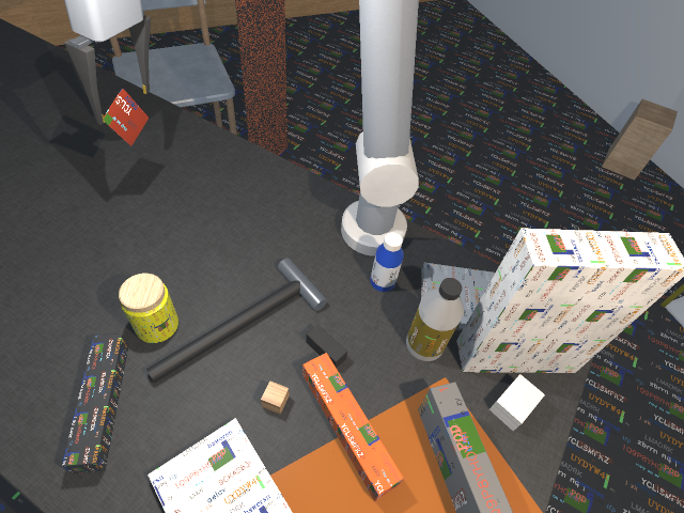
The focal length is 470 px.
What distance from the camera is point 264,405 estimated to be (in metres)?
0.701

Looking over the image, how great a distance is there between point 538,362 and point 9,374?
81.2 cm

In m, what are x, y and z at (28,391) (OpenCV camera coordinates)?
(-0.463, 0.199, 0.697)

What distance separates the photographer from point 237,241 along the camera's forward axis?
90.0cm

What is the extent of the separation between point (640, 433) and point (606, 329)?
1.316 metres

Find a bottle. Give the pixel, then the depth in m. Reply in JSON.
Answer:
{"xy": [435, 321], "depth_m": 0.683}

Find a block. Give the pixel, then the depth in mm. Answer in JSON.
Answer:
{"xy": [516, 402], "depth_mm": 709}

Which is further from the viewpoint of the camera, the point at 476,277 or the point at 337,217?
the point at 337,217

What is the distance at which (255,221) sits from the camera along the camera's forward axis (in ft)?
3.061

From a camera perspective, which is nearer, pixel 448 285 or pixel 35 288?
pixel 448 285

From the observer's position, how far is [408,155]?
762mm

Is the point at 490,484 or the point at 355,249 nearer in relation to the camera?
the point at 490,484

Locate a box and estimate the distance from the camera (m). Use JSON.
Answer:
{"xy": [96, 405], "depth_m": 0.655}

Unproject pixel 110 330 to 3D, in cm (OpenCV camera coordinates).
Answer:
(-37.5, 12.0, 76.7)

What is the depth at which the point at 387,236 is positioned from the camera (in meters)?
0.777

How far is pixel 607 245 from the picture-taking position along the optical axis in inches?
22.34

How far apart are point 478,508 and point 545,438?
205 mm

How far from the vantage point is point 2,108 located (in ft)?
3.549

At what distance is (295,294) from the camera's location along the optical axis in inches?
32.25

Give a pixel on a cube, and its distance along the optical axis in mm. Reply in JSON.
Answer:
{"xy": [275, 397], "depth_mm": 690}

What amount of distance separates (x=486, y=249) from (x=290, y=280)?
149.7cm
